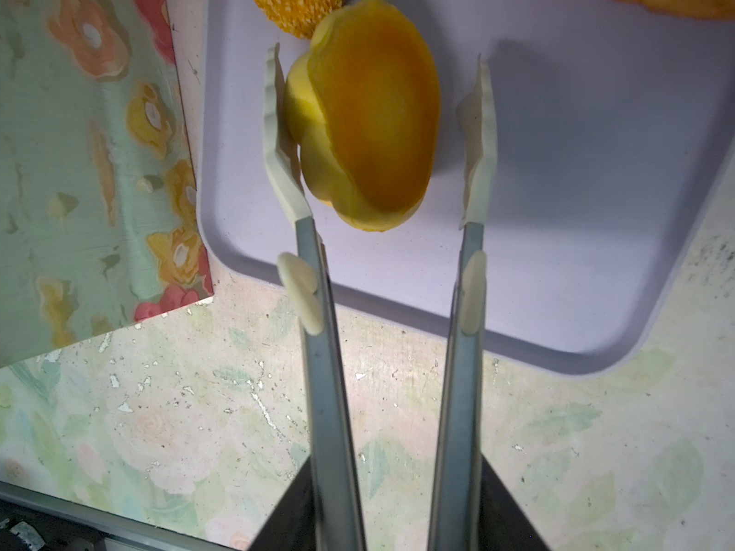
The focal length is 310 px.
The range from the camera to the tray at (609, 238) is 15.5 cm.
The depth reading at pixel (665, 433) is 16.6 cm.
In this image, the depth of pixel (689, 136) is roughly 13.8 cm.
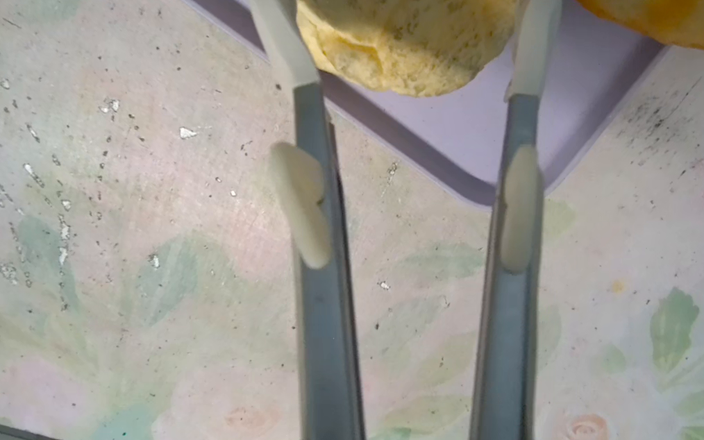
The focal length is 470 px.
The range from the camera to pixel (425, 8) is 12.7 cm.
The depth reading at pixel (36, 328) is 25.7 cm.
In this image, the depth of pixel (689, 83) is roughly 19.7 cm.
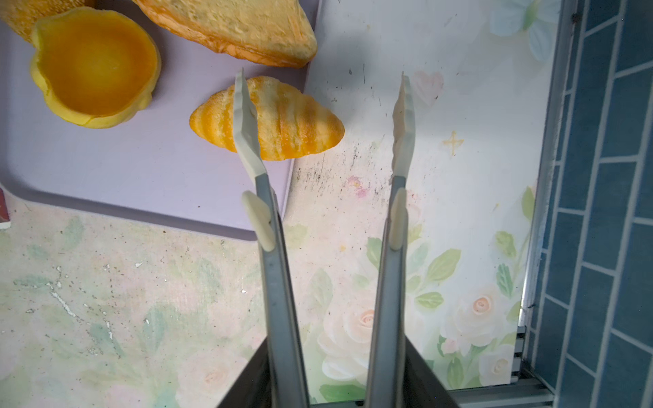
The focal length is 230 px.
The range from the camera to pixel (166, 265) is 25.3 cm.
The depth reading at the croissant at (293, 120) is 19.5 cm.
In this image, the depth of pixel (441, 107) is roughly 26.5 cm.
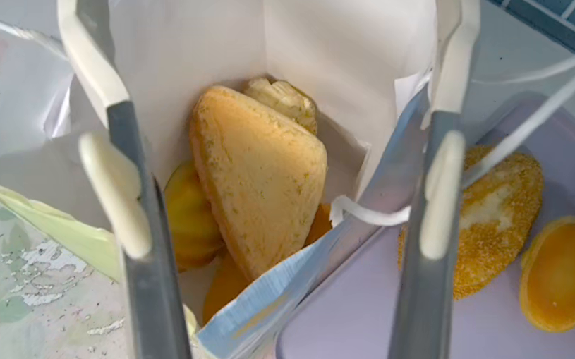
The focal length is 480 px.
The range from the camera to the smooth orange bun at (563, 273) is 39.7 cm.
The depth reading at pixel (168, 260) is 8.1 cm.
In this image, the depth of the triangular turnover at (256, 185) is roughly 32.4 cm.
